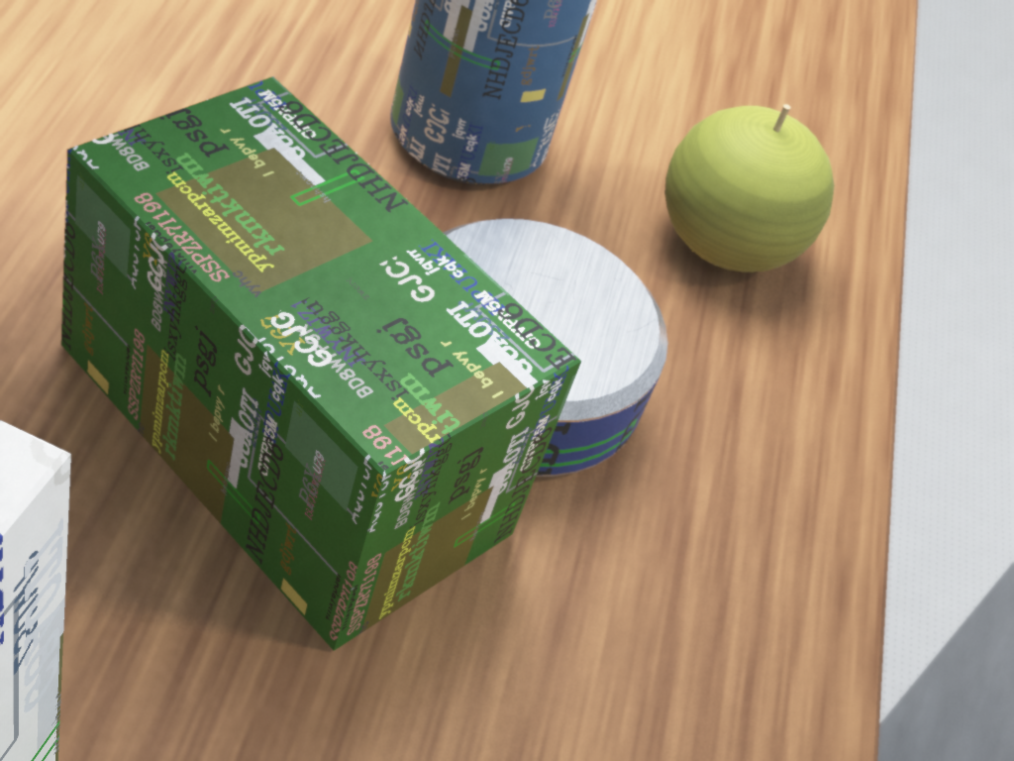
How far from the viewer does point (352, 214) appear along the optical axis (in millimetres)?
411

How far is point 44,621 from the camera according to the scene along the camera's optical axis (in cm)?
22.7

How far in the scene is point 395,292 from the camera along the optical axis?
0.40 metres

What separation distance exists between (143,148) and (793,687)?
23.7 centimetres

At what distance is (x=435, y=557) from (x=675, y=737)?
83mm

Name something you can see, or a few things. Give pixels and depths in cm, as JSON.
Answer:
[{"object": "box", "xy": [305, 351], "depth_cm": 37.5}]

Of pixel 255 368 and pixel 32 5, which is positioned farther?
pixel 32 5

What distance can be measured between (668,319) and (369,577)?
0.592ft

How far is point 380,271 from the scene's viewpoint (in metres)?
0.40

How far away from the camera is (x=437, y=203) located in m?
0.54

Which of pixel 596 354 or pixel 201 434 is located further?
pixel 596 354

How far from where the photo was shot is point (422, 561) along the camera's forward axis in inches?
16.23

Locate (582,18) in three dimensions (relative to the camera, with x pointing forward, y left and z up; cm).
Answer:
(50.9, -2.5, 12.1)

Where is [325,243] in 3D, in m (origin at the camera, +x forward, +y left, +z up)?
(0.401, 0.048, 0.036)

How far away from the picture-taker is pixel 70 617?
400 mm

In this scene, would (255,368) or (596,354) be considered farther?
(596,354)

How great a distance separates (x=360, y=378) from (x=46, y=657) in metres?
0.15

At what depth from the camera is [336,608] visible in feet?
1.31
